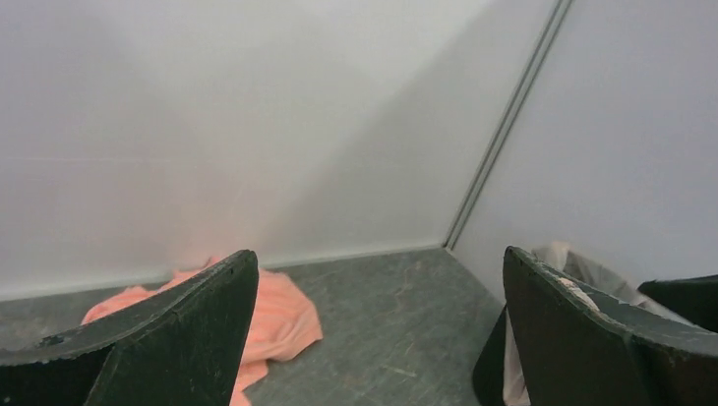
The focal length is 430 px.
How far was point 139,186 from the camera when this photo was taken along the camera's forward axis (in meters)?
0.72

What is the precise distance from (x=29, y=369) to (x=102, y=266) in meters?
0.82

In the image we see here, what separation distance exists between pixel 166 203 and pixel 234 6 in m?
0.35

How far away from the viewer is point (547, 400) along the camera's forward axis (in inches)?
4.17

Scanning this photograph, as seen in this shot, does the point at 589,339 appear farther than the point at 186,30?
No

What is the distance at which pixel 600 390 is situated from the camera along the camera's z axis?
7.9 cm

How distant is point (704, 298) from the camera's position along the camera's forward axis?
386mm

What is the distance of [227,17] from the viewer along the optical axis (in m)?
0.64

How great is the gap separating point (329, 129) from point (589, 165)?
54.9cm

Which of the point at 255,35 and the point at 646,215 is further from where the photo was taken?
the point at 646,215

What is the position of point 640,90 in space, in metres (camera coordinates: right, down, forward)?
(0.540, -0.215, 0.777)

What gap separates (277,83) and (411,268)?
0.55m

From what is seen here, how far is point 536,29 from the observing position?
36.79 inches

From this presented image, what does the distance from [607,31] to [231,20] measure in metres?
0.72

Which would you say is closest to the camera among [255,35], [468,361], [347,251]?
[255,35]

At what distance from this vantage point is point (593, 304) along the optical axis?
0.09 metres

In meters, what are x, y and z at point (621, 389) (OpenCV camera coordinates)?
(0.047, 0.033, 0.072)

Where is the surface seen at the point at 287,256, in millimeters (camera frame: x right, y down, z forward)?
(-156, 118, 953)

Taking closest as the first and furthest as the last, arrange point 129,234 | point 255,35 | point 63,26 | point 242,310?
point 242,310, point 63,26, point 255,35, point 129,234

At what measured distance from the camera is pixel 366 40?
0.76 metres

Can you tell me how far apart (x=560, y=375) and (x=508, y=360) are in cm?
66.2

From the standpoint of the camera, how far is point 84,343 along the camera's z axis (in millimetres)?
75

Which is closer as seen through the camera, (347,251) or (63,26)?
(63,26)
